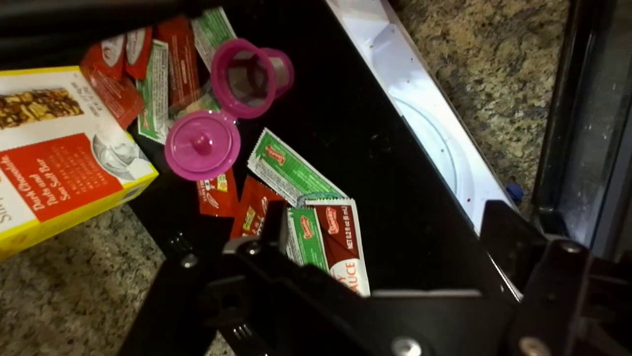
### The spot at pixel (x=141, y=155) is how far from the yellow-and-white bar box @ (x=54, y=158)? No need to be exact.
8 cm

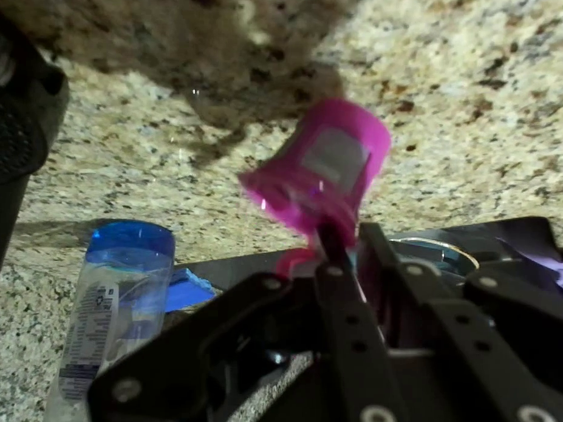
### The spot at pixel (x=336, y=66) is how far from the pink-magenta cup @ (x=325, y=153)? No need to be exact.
4 cm

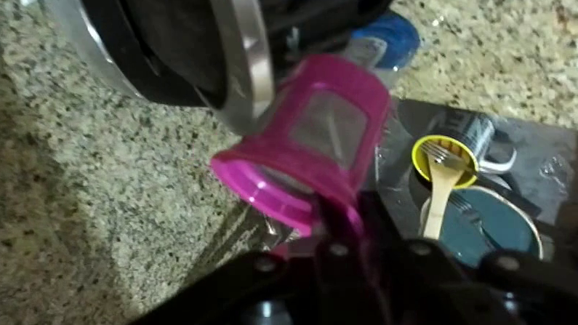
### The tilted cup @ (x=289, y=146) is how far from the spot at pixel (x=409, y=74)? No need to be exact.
49 cm

